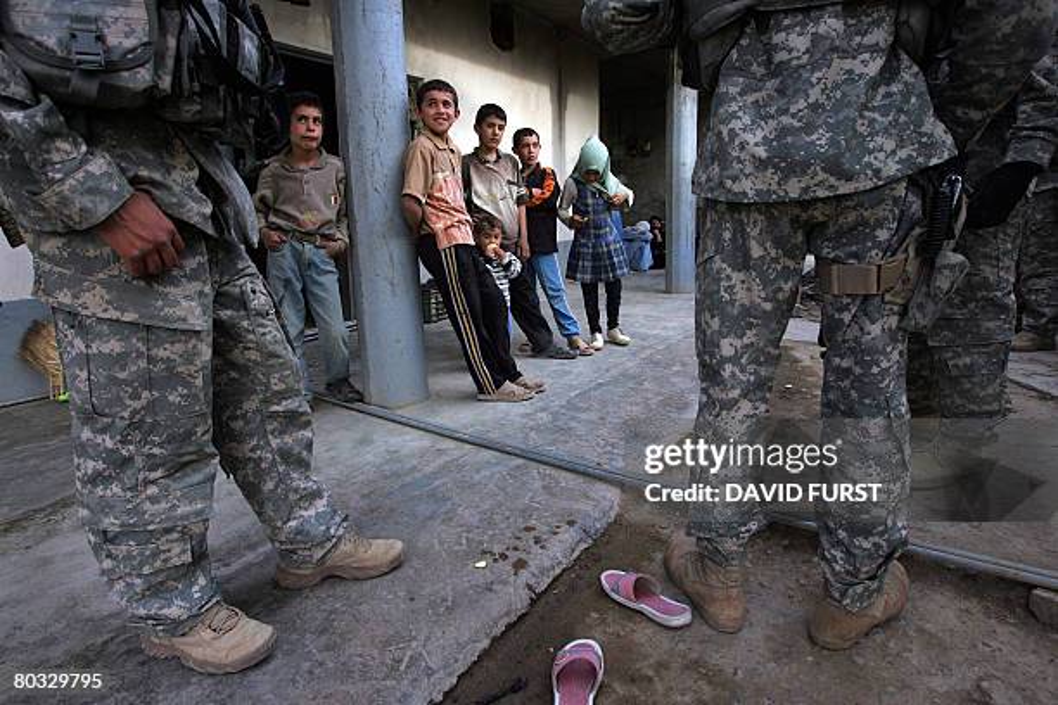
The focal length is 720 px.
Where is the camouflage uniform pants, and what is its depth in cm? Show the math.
Pixel: (851, 372)
Endpoints: (785, 203), (837, 600)
Size in the image = √((837 − 785)² + (600 − 203)²) = 400 px
Real size ≈ 74.8 cm
Depth = focal length × real size / size in the image = 720 × 74.8 / 400 = 134.6 cm
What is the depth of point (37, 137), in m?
1.074
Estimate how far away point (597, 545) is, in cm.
177.7
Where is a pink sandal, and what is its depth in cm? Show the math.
Pixel: (645, 597)
Endpoints: (602, 574), (688, 621)
Size in the image = √((688 − 602)² + (621 − 574)²) = 98 px
Real size ≈ 21.1 cm
Depth = focal length × real size / size in the image = 720 × 21.1 / 98 = 155.0 cm
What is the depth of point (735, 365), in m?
1.378
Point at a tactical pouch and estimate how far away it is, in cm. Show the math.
Pixel: (934, 254)
Endpoints: (918, 332), (949, 171)
Size in the image = √((949 − 918)² + (332 − 171)²) = 164 px
Real size ≈ 29.3 cm
Depth = focal length × real size / size in the image = 720 × 29.3 / 164 = 128.6 cm
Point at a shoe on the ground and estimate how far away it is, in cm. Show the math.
Pixel: (216, 641)
Endpoints: (144, 648), (274, 636)
Size in the image = √((274 − 144)² + (648 − 636)²) = 131 px
Real size ≈ 23.5 cm
Depth = focal length × real size / size in the image = 720 × 23.5 / 131 = 129.2 cm
